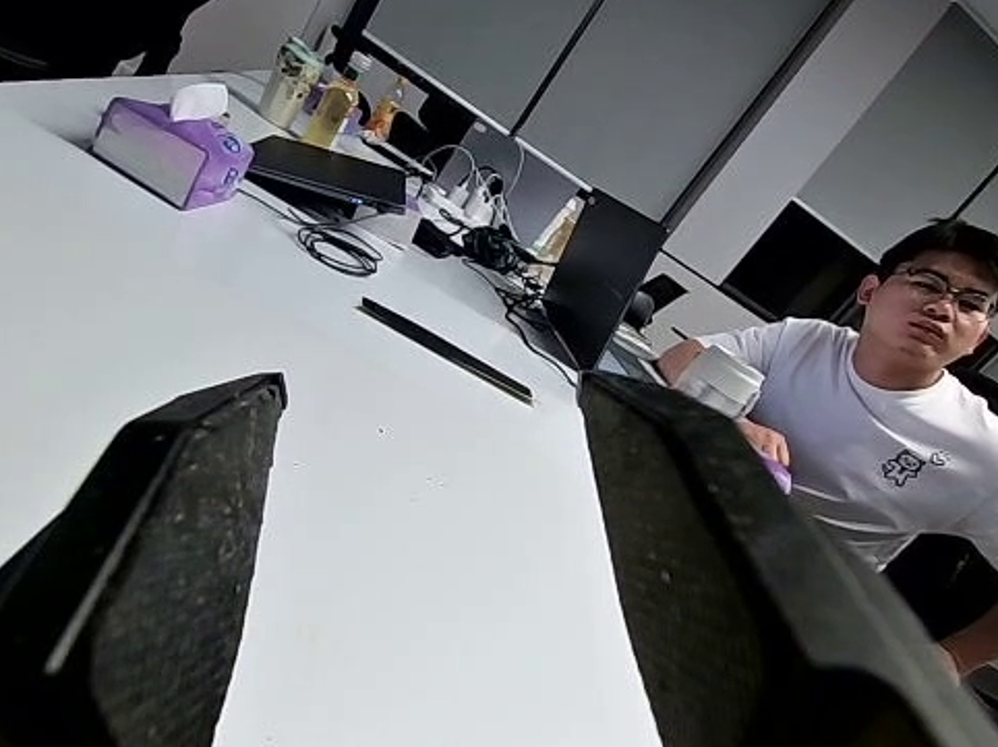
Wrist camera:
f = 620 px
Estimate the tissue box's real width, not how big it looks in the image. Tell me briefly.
Just about 9.2 centimetres.

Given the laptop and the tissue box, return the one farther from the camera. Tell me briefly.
The laptop is further away.

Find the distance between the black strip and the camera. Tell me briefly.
Roughly 65.4 centimetres.

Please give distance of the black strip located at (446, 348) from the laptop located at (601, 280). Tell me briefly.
approx 39.4 centimetres

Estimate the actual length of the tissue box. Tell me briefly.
around 13.1 centimetres

